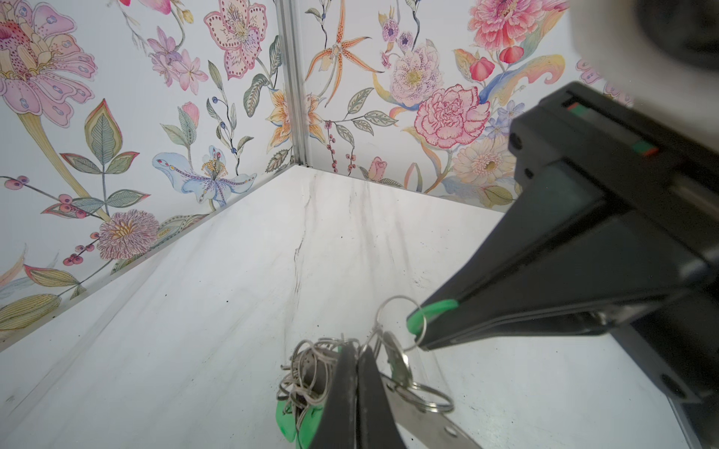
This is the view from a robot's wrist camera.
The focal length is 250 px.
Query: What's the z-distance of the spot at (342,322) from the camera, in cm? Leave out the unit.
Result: 33.6
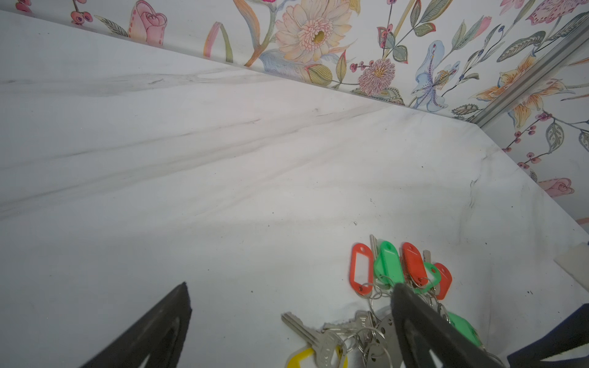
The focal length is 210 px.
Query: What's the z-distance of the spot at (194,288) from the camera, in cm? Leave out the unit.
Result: 15.2
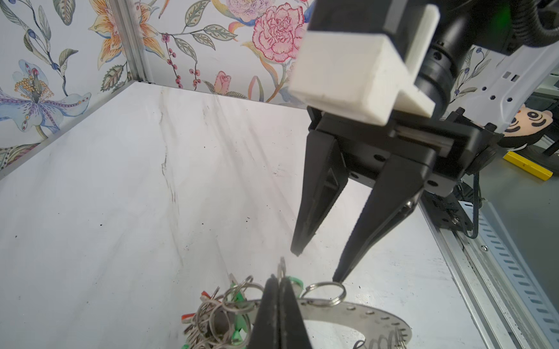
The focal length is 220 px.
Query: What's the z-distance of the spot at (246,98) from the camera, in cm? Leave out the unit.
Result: 69.4
